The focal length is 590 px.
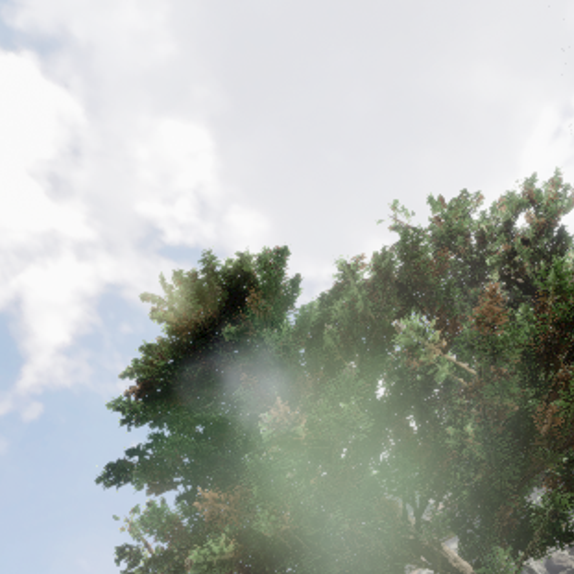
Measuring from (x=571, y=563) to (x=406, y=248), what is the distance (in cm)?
4318

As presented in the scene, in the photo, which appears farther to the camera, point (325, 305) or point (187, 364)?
point (325, 305)

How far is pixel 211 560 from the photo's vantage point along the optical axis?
3.28 meters

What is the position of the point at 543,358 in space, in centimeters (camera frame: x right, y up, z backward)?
(210, -63, -526)

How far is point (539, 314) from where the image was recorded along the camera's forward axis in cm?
550

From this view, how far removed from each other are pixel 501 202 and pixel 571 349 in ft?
31.5

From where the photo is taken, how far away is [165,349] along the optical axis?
638cm

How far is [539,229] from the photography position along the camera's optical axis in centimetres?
1383

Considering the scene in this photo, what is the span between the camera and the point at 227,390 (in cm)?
634

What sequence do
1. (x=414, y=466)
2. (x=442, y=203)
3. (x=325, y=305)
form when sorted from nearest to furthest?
1. (x=414, y=466)
2. (x=325, y=305)
3. (x=442, y=203)

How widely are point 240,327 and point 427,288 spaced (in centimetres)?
166

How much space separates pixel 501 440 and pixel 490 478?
313 mm

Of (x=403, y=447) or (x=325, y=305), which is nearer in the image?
(x=403, y=447)

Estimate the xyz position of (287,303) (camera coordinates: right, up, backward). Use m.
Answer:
(-0.03, -0.18, -5.68)

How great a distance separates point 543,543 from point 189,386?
12.7 feet

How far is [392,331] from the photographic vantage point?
21.1ft

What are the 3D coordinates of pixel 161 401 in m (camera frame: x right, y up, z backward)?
(-1.45, -1.32, -6.51)

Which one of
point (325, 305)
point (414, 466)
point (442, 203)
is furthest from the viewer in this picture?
point (442, 203)

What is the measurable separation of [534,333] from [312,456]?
2385 mm

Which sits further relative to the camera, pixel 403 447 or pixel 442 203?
pixel 442 203

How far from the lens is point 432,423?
18.3 feet

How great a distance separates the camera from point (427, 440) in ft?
18.1

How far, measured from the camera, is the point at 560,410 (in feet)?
15.2
